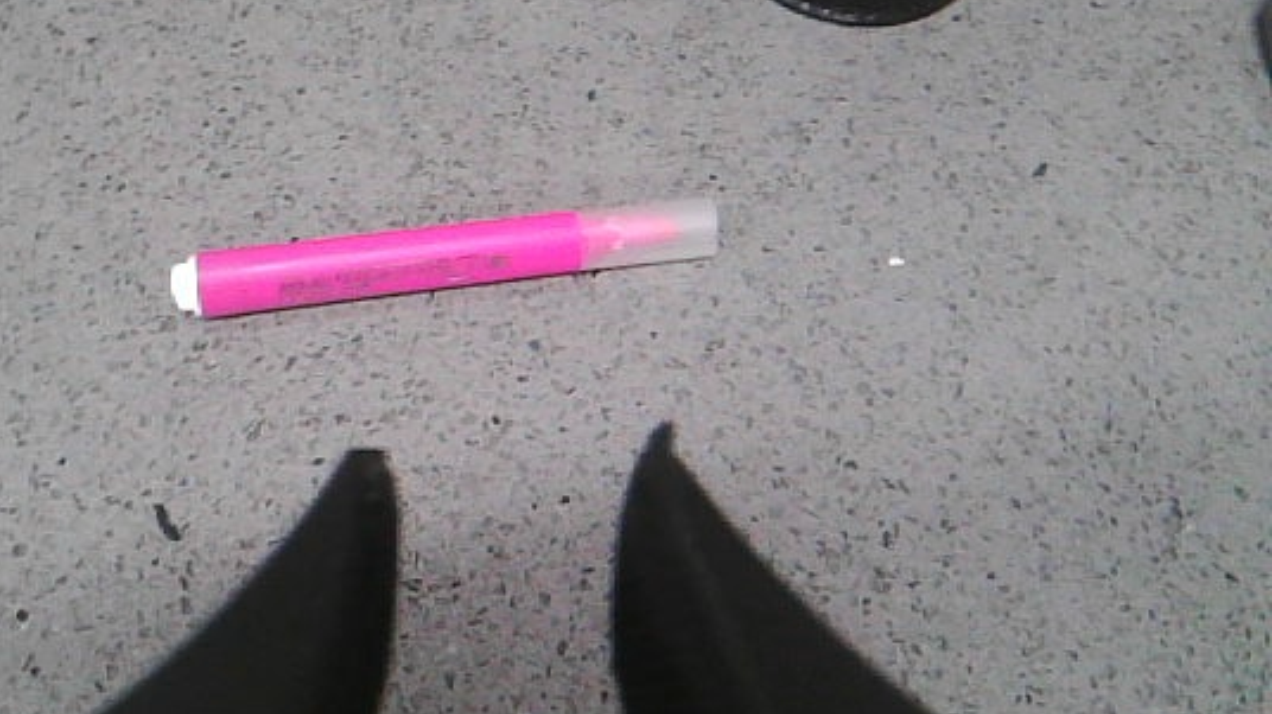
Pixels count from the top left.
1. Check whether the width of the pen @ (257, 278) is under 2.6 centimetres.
Yes
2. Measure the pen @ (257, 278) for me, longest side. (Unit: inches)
Around 5.2 inches
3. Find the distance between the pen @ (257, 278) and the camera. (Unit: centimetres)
Around 27.4 centimetres
